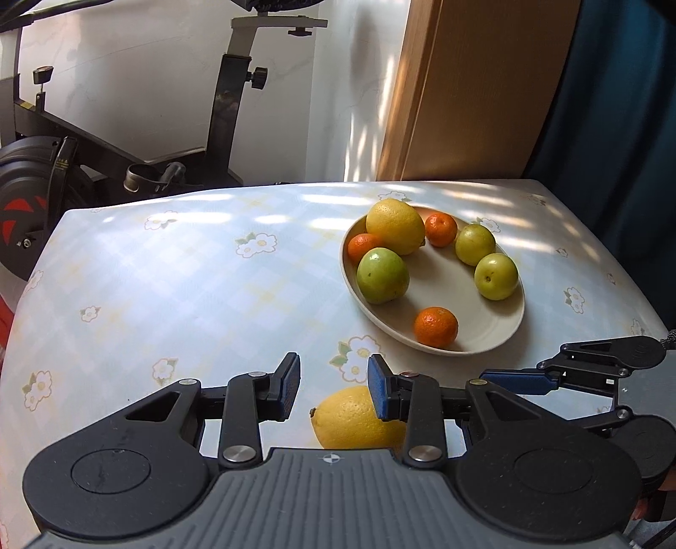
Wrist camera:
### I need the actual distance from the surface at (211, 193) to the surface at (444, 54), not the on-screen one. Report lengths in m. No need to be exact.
0.38

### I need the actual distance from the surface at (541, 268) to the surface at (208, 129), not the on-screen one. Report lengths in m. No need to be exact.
0.96

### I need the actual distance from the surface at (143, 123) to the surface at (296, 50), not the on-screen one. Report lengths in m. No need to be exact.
0.52

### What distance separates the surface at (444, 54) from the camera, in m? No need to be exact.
0.33

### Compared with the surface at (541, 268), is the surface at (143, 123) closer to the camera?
No.

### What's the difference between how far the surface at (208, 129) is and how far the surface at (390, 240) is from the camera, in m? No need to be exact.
0.55

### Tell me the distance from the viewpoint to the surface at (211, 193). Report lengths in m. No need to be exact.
0.39

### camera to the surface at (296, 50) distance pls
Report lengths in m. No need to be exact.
0.75

